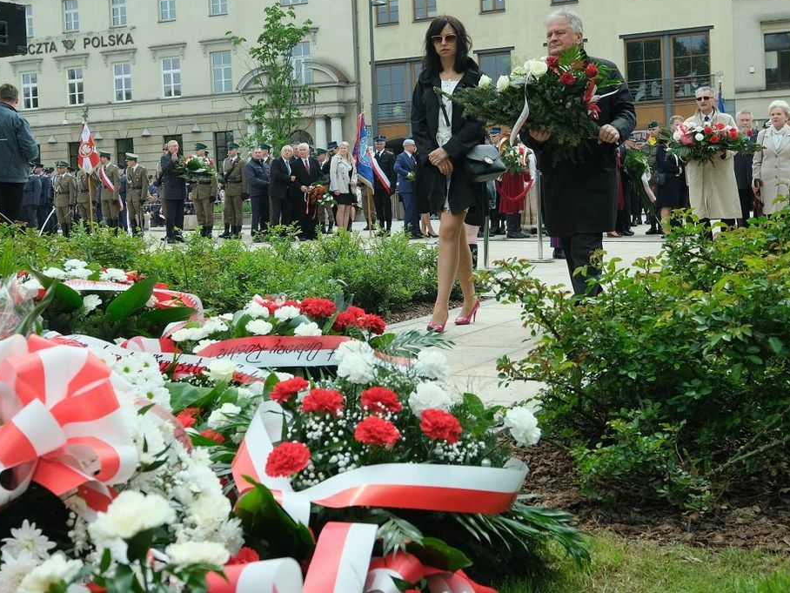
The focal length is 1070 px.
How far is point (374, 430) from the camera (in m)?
2.68
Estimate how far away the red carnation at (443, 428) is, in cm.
276.0
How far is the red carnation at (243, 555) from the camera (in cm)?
238.5
